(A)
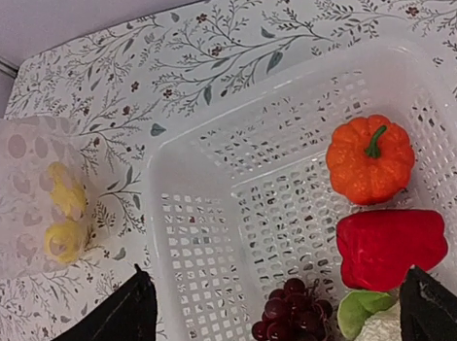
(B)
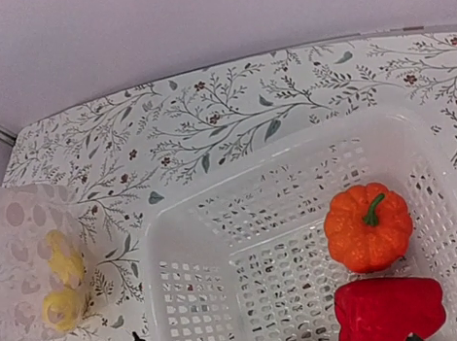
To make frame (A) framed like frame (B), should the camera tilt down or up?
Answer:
up
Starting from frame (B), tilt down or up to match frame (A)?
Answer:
down
